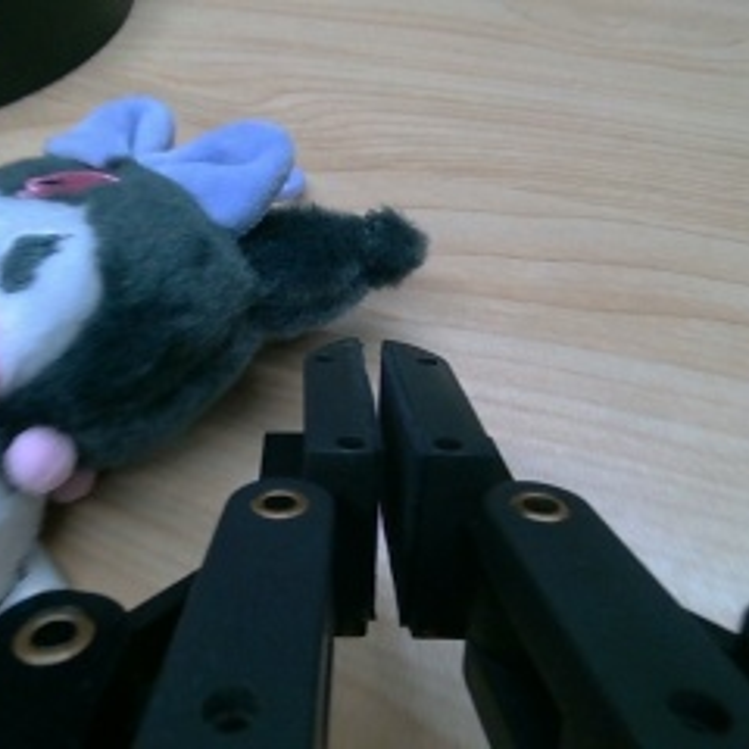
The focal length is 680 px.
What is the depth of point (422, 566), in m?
0.077
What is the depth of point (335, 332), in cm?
15.6
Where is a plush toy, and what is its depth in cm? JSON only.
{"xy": [92, 279], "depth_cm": 10.7}
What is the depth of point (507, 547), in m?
0.065
